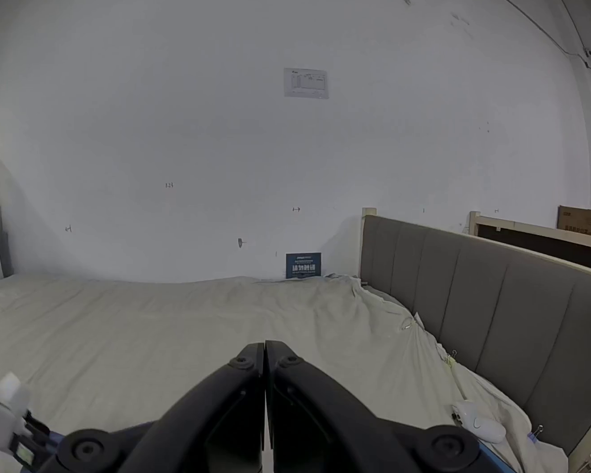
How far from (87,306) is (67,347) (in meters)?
0.299

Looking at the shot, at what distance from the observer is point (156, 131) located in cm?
103.4

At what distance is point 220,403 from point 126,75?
1.500 m

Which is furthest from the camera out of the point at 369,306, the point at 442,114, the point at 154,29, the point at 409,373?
the point at 442,114

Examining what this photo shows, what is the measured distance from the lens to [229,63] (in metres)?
1.037

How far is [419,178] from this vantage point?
1.315 metres

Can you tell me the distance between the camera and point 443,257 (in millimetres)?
621

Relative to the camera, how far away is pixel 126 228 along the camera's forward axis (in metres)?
1.081

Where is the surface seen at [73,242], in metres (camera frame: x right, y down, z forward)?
(-1.202, 0.037, 1.027)

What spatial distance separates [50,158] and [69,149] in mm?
164

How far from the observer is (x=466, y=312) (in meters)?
0.506

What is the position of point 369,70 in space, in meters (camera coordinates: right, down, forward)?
(0.427, -0.898, 1.166)

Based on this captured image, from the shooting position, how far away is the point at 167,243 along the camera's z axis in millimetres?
1133

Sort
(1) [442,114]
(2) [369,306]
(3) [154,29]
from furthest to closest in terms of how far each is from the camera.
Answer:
(1) [442,114] → (3) [154,29] → (2) [369,306]

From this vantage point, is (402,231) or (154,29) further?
(154,29)

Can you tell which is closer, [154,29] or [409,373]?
[409,373]

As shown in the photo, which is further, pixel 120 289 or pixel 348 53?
pixel 348 53

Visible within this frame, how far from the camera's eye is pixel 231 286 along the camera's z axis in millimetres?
1080

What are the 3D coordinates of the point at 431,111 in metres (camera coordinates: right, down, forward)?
(0.822, -0.729, 1.265)

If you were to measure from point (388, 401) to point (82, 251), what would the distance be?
4.903 feet

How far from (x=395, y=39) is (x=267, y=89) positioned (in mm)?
884

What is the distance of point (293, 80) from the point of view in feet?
3.643

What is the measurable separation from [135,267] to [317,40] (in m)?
1.532
